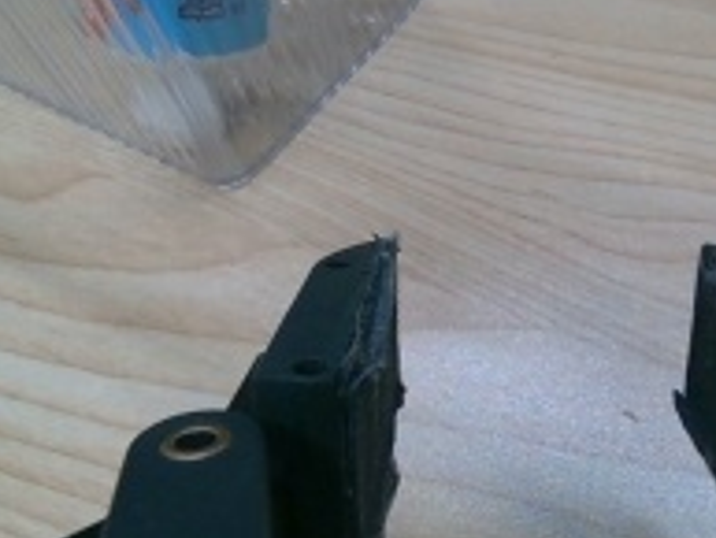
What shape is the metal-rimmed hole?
Round, seen as an oval
Quick one: how much further out is point 584,521 than point 250,413, in inches? Roughly is fine.
Point 584,521 is farther by 2 in.
How much distance separates the camera from the box at pixel 257,42, in inches? Roughly is fine.
Estimated at 7 in.
what depth is point 369,350 at
(in inches) Roughly is fine.
Point 369,350 sits about 3 in away.
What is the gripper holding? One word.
Nothing
Can you see whether point 280,128 or point 346,376 is farther from the camera?
point 280,128
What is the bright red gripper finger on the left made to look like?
The gripper finger on the left is black, not bright red.
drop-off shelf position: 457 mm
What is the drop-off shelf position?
457 mm
